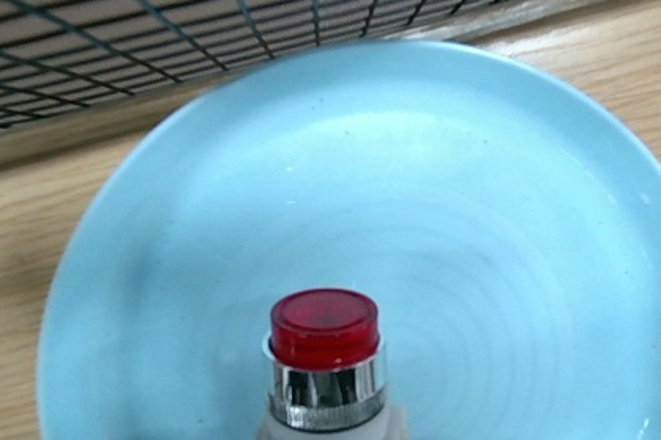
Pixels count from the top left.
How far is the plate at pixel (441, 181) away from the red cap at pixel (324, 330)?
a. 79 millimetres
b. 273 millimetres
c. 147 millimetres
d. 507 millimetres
a. 79 millimetres
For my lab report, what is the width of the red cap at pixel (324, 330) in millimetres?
23 millimetres
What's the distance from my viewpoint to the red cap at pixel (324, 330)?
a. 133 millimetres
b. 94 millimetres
a. 133 millimetres
